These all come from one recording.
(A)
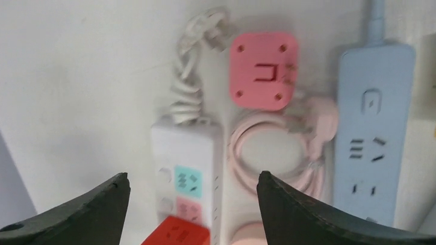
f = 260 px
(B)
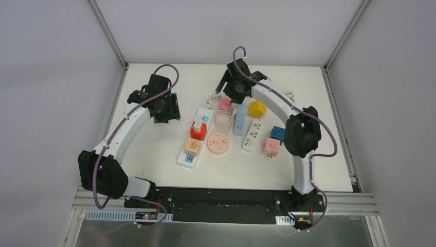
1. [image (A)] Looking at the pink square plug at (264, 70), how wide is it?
56 millimeters.
